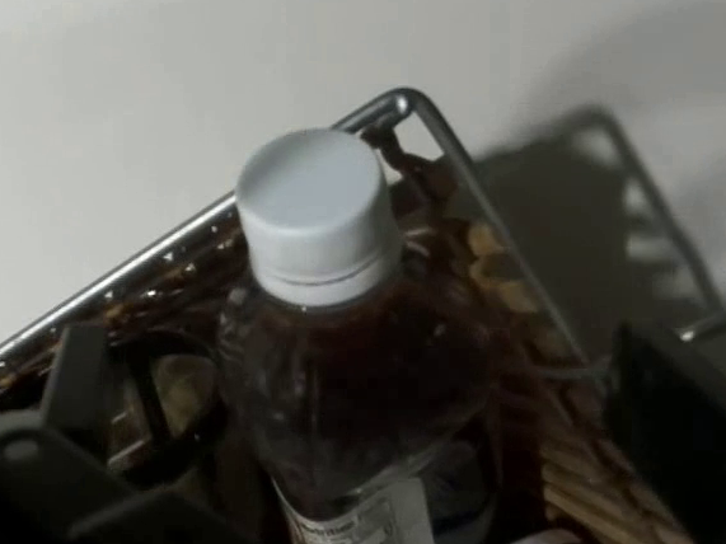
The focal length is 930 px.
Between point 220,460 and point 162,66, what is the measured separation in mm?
138

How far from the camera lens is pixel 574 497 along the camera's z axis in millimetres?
284

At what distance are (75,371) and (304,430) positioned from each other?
0.079 meters

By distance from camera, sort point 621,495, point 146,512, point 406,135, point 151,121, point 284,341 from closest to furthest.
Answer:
point 146,512
point 284,341
point 406,135
point 621,495
point 151,121

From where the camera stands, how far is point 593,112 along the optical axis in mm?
323

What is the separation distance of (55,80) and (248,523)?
0.162 meters

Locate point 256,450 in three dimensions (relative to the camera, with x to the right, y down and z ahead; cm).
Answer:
(-2.5, 4.1, 21.4)

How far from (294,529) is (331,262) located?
85 millimetres

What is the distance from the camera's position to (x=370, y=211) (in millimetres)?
173

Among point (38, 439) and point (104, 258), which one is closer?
point (38, 439)

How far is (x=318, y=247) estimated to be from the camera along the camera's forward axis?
6.77 inches

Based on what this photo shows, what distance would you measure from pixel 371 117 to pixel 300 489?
8.7 cm

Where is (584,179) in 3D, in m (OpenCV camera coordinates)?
(0.072, -0.031, 0.332)

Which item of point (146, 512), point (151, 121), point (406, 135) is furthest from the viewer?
point (151, 121)

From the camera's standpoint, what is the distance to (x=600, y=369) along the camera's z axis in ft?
0.767

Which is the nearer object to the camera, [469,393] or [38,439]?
[38,439]

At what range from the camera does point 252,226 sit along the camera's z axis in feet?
0.578

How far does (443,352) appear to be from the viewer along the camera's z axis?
0.204 m

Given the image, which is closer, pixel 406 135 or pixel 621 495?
pixel 406 135

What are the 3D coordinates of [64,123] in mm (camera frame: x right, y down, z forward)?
(-102, -51, 307)

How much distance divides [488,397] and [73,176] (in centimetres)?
17.1

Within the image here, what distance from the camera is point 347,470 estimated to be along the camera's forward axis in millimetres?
207

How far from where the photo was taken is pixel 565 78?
31.7 centimetres
